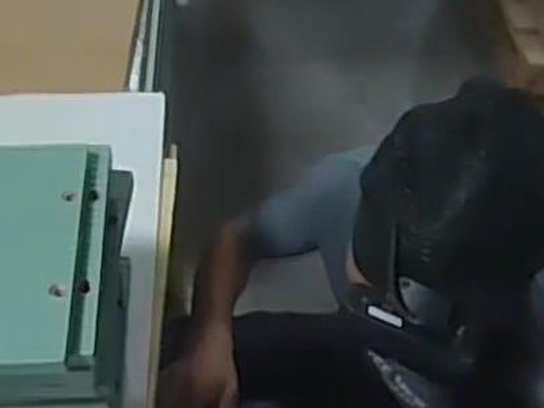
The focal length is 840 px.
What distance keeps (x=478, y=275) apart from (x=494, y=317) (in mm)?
43

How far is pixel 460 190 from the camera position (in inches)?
25.55

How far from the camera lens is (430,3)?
243.6 cm

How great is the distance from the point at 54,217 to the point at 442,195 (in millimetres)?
318

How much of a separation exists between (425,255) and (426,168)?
0.237 feet

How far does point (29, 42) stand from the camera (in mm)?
897

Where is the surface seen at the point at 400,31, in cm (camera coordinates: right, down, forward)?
(36.2, -48.7, 243.2)

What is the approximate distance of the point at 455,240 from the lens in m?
0.640

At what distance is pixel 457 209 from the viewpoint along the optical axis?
0.644 m

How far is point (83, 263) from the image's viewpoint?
43.4 centimetres

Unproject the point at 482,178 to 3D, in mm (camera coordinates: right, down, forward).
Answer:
(158, -19, 648)

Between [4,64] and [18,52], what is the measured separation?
0.024 meters

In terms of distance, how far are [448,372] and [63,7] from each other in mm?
589

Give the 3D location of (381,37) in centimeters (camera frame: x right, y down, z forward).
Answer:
(30.9, -47.3, 243.4)

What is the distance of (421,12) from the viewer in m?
2.432

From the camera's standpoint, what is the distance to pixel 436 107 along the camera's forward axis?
0.682 metres

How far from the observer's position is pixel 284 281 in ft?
5.092

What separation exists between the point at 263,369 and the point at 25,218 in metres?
0.827
